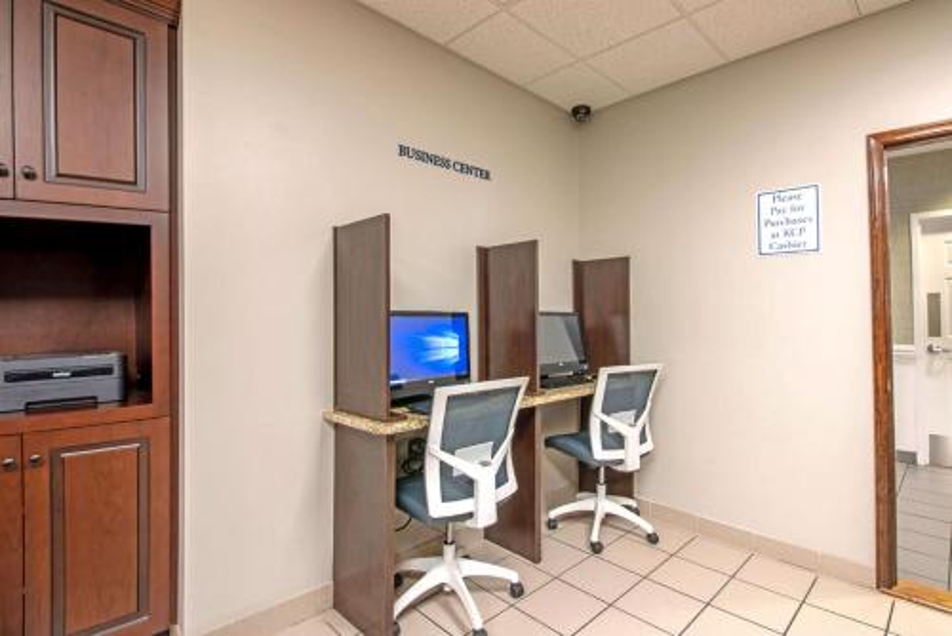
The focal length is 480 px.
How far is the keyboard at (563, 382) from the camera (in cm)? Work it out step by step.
Edges: (540, 383), (592, 379)
True size ≈ 33.2 cm
Size in the image = √((592 - 540)² + (383 - 379)²) = 52 px
Distance = focal length × true size / size in the image = 480 × 33.2 / 52 = 306.5 cm
